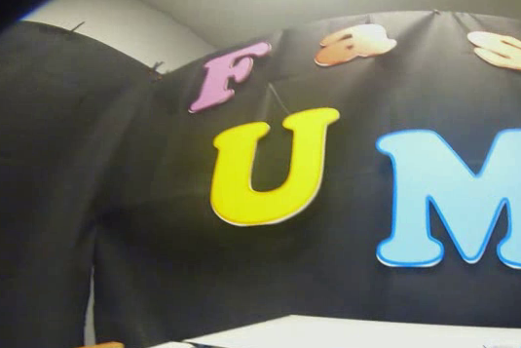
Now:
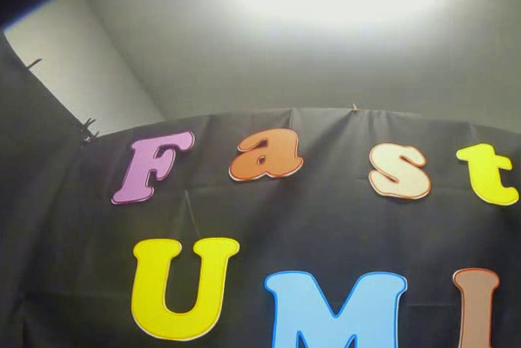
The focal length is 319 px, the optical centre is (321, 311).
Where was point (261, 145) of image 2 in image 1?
[346, 38]
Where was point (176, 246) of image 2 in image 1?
[263, 126]
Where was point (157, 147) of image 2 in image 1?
[232, 59]
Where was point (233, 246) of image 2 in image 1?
[332, 114]
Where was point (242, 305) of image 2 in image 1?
[348, 179]
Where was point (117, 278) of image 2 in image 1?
[195, 175]
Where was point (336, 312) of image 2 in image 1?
[476, 171]
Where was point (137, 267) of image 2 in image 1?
[218, 157]
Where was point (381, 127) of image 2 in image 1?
[469, 22]
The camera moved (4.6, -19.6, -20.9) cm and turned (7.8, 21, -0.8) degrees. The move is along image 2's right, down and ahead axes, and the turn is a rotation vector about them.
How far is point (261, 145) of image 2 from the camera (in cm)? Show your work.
Match in image 1: (346, 38)
Lens distortion: too large to triangulate
Estimated depth ≈ 87.5 cm
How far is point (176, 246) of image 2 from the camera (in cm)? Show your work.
Match in image 1: (263, 126)
Lens distortion: too large to triangulate
Estimated depth ≈ 78.8 cm
